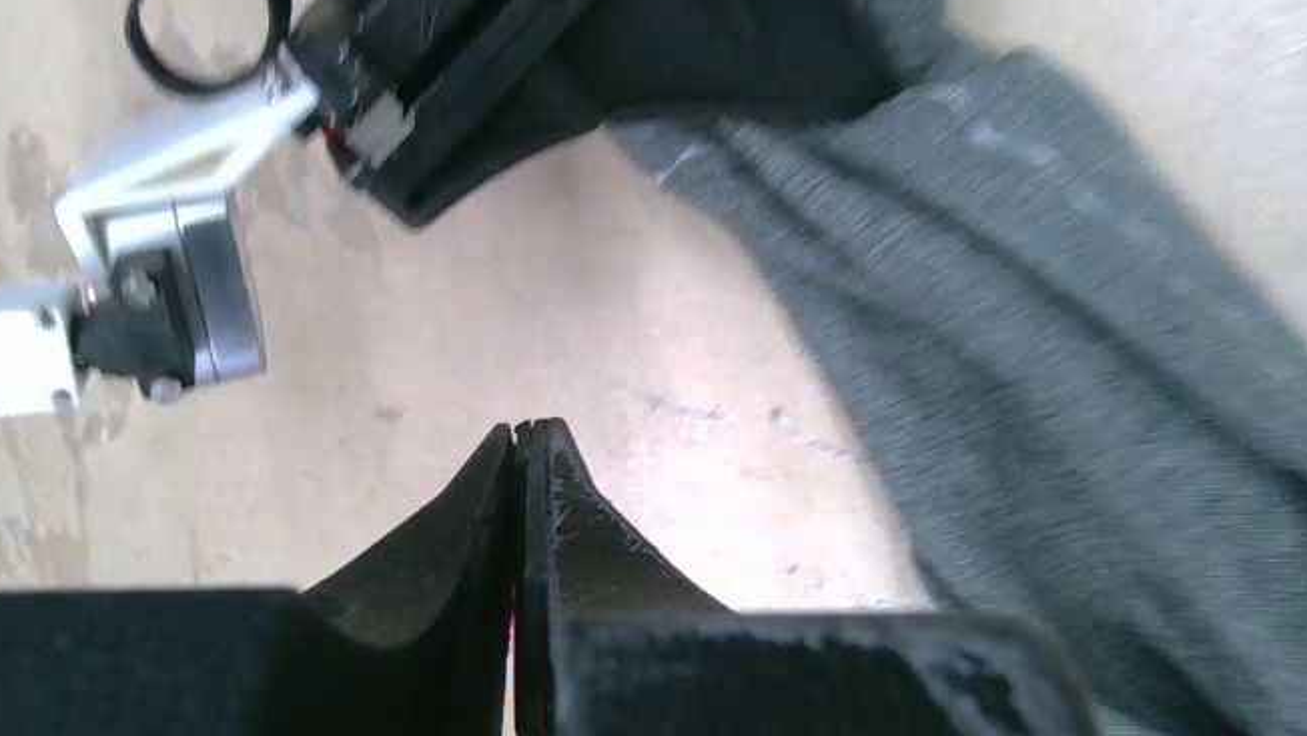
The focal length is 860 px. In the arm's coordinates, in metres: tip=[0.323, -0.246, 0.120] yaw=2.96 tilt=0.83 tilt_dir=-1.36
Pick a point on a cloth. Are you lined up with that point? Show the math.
Cloth: pixel (1149, 494)
Spot straight below the gripper: (690, 358)
Error right in the image ≈ 0.109 m
Error up in the image ≈ -0.019 m
Image right, in the arm's axes = (cos(yaw), sin(yaw)) = (cos(2.96), sin(2.96)) = (-0.984, 0.181)
Image up, in the arm's axes = (-sin(yaw), cos(yaw)) = (-0.181, -0.984)
Move = error right × image right + error up × image up = 0.109 × (-0.984, 0.181) + (-0.019) × (-0.181, -0.984) = (-0.104, 0.038) m
Goal = tip + move = (0.323, -0.246) + (-0.104, 0.038) = (0.219, -0.208) m
Distance to move = √((-0.104)² + 0.038²) = 0.111 m
Lined up (within 0.02 m)? 0.111 ≥ 0.02, so no
